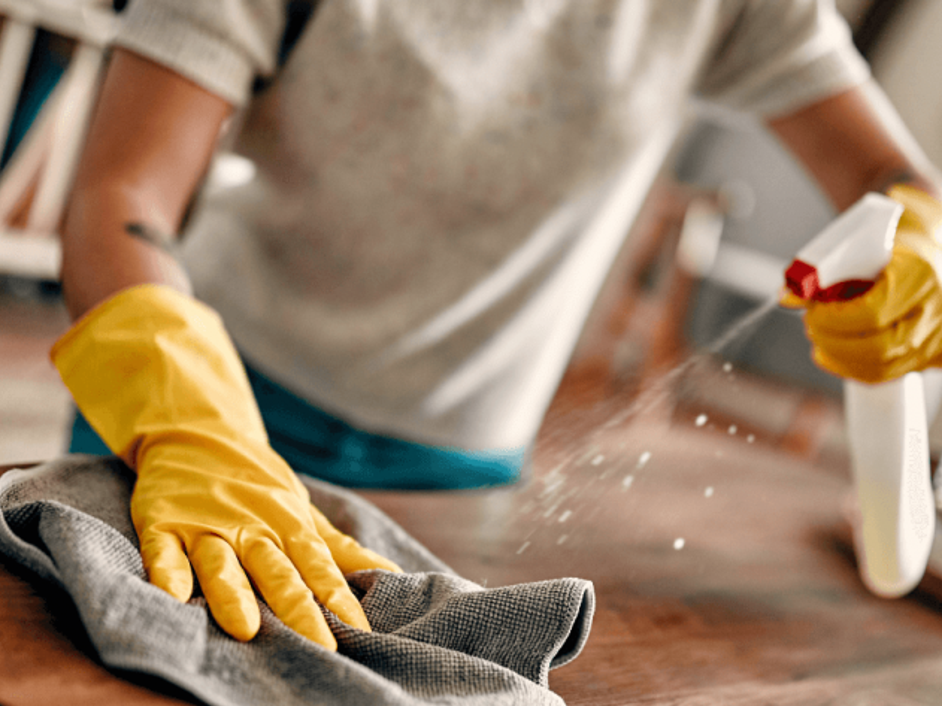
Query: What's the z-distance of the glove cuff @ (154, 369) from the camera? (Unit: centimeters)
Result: Relative to the camera, the glove cuff @ (154, 369) sits at a depth of 62.2 cm.
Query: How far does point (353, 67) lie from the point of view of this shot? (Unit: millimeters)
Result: From the viewpoint of this photo, point (353, 67) is 809 mm away.
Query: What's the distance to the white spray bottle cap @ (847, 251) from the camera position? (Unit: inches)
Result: The camera sees the white spray bottle cap @ (847, 251) at a depth of 26.6 in.
